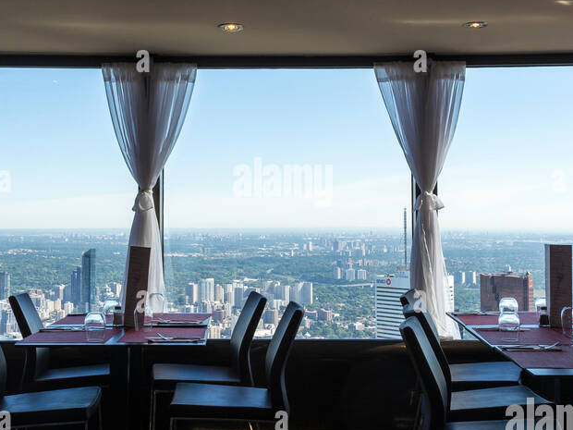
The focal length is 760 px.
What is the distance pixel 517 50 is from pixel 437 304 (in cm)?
187

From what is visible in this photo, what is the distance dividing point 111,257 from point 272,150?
1407 mm

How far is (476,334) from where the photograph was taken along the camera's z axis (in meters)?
3.93

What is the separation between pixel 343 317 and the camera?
5.48 m

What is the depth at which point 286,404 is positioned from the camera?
399cm

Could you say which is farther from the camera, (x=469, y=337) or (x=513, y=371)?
(x=469, y=337)

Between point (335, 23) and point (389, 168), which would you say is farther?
point (389, 168)

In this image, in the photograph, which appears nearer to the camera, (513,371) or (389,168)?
(513,371)

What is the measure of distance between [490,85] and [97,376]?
11.2 ft

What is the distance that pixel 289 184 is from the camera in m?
5.58

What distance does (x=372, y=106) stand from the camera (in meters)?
5.59

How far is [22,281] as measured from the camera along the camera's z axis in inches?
221

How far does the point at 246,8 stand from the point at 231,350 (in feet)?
7.05

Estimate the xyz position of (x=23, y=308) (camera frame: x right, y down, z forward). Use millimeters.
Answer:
(-1639, 583, 4754)

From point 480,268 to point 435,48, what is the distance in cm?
162

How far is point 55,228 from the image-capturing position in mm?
5608

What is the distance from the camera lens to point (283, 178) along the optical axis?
5.58m

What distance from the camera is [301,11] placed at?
14.2ft

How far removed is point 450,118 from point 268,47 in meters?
1.38

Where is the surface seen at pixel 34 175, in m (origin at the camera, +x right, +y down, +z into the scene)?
(-1.84, -0.29, 5.57)

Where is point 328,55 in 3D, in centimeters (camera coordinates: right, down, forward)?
(30, -114, 550)
